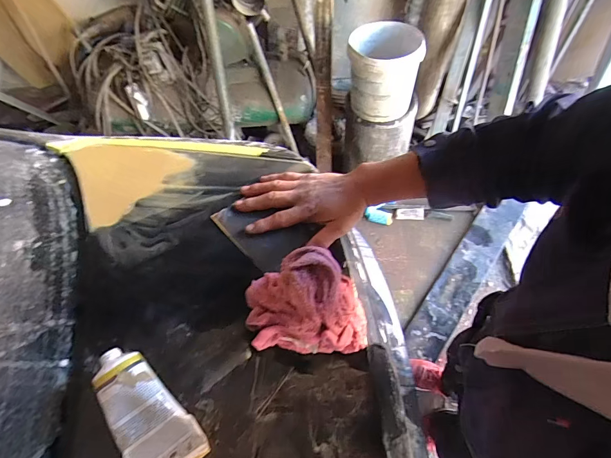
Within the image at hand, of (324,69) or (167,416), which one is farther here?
(324,69)

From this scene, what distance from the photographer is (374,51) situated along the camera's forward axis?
1.330 m

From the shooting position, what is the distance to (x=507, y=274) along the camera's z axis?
1532 mm

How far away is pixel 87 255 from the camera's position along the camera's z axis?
0.511m

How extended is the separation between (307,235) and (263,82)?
124.7 centimetres

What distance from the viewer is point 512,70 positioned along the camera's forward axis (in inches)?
72.22

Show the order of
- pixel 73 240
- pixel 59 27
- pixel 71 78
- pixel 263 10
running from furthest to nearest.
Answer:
pixel 71 78, pixel 59 27, pixel 263 10, pixel 73 240

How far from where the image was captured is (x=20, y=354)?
42.4 cm

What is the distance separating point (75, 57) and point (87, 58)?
89 mm

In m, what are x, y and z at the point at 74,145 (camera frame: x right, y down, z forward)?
(-0.400, -0.146, 0.622)

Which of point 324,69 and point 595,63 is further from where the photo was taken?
point 595,63

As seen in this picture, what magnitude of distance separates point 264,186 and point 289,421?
0.332 meters

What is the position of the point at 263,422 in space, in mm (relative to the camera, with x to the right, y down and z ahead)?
(-48, 222, 411)

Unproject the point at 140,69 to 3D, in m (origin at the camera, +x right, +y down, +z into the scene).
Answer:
(-0.693, -0.670, 1.510)

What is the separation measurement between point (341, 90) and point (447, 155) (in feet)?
5.287

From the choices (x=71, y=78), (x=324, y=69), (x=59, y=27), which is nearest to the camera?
(x=324, y=69)

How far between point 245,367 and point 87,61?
1.750m

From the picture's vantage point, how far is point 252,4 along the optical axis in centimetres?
129.9

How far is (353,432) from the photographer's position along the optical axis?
1.356 ft

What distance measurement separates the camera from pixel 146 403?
38.6 centimetres

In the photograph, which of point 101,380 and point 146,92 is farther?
point 146,92

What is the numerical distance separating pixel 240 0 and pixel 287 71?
35.0cm

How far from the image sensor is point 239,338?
0.454 meters
